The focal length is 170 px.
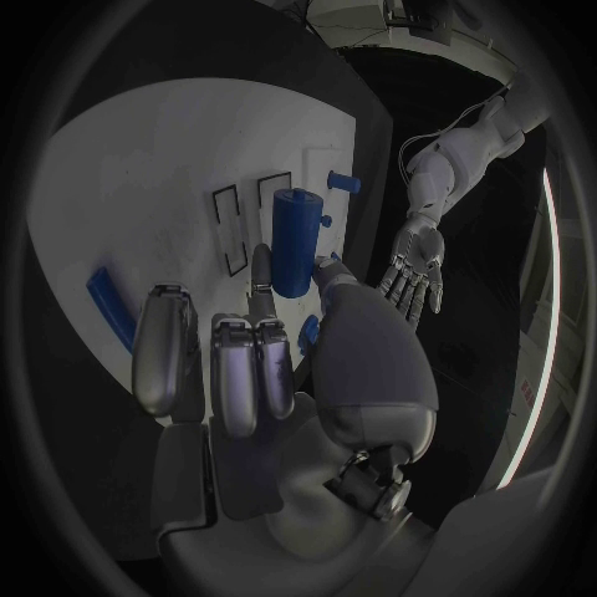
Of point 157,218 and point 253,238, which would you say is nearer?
point 157,218

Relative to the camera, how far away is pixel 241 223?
12.1cm

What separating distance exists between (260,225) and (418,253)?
0.281 metres

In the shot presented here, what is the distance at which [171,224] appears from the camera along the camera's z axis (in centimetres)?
8.7

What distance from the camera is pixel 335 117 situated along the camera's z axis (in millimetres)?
178

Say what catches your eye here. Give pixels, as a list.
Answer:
- loose blue bar (110, 307)
- blue cylinder (295, 240)

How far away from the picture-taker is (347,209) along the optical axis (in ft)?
0.964

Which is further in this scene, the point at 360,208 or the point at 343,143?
the point at 360,208

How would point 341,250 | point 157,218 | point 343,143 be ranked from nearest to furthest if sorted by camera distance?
point 157,218 < point 343,143 < point 341,250

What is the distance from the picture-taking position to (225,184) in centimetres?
10.8

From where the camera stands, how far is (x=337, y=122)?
0.610ft

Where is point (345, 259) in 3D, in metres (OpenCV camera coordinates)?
(0.119, -0.071, 0.374)

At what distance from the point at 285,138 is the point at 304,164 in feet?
0.118

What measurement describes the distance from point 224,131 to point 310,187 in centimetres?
11.1

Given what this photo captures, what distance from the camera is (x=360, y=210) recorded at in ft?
1.200

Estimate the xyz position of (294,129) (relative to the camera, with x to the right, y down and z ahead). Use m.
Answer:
(0.000, -0.136, 0.137)

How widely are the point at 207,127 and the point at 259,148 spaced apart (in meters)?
0.049

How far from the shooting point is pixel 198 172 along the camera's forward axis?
8.9 cm
